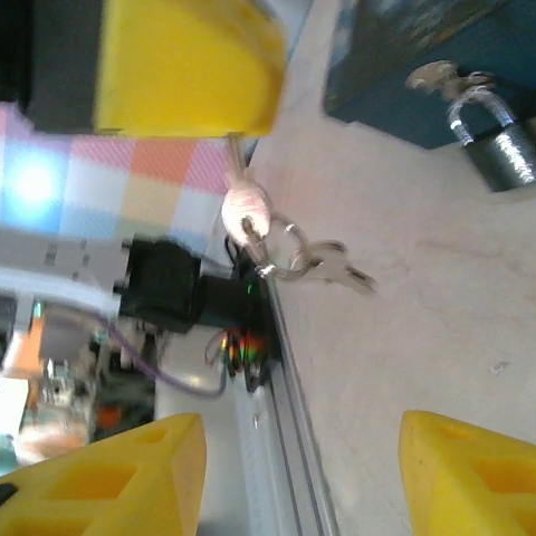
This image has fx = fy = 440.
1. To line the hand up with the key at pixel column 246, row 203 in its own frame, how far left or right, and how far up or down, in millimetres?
To center the key at pixel column 246, row 203 on the tool axis, the gripper moves 14 millimeters to the left and 39 millimeters up.
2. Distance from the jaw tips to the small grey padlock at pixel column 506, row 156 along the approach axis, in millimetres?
Roughly 129 millimeters ahead of the tips.
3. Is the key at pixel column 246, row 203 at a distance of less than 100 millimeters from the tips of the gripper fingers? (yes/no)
yes
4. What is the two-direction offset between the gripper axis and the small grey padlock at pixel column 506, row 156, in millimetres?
Approximately 92 millimeters to the right and 32 millimeters up.
